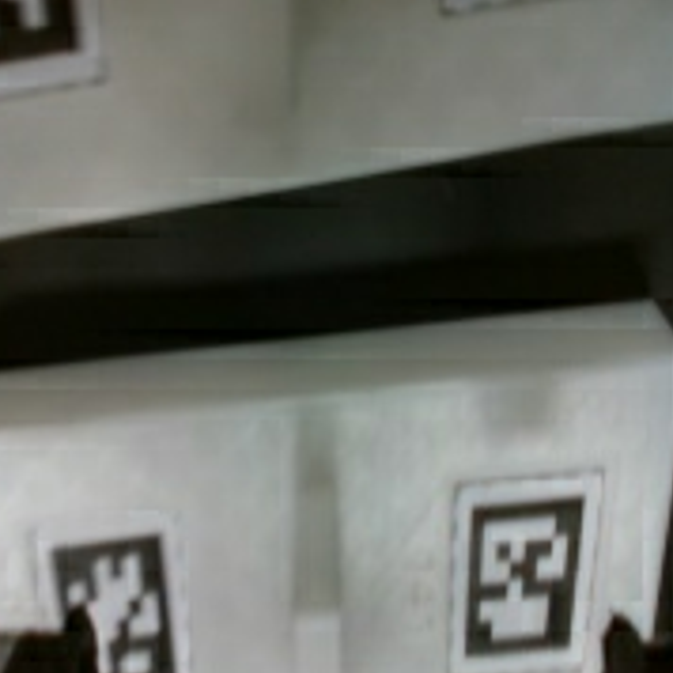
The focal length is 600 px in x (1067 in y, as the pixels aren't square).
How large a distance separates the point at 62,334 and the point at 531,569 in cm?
9.1

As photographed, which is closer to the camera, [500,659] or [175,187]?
[175,187]

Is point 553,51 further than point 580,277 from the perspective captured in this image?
No

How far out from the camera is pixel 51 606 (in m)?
0.111

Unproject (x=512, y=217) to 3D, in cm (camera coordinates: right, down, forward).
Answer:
(3.2, -1.2, 10.9)

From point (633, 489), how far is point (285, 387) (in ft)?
0.212

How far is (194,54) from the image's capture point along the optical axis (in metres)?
0.088

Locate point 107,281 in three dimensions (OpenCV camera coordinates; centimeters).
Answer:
(-4.2, -0.6, 10.8)

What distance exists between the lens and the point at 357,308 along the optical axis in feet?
0.364

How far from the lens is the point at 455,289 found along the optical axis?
111mm

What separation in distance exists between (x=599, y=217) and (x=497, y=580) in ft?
0.138

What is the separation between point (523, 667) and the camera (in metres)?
0.121

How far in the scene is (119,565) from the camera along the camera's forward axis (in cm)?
11.0

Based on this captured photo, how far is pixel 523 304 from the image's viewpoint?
0.371ft

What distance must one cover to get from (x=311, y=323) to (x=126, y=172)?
0.120ft

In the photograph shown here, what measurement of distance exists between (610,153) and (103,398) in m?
0.092

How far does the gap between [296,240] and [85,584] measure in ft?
0.176

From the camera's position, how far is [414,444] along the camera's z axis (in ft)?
0.349

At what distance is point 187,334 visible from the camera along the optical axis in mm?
111

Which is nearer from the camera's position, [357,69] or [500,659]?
[357,69]

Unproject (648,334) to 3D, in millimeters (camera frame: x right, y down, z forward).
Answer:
(55, 0, 109)
